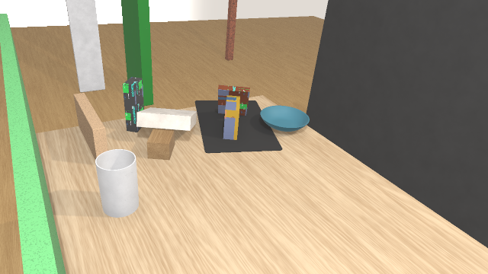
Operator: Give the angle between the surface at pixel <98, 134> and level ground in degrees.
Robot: 90°.
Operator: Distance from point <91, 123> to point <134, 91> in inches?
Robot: 7 inches.
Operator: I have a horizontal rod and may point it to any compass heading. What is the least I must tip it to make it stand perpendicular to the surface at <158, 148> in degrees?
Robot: 0°.
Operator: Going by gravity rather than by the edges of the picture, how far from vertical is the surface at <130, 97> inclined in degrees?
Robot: 0°.
